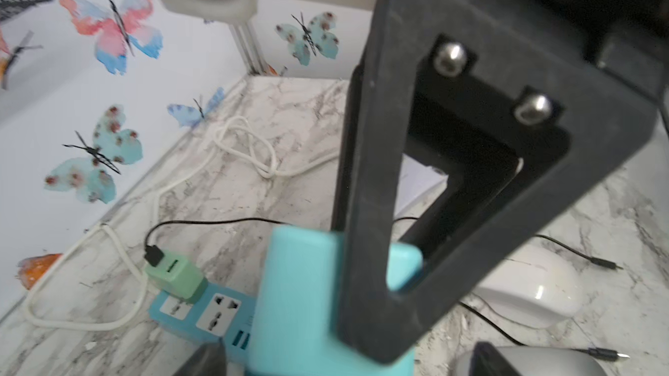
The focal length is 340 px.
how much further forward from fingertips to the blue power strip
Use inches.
6.3

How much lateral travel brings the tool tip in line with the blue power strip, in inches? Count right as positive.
-4.6

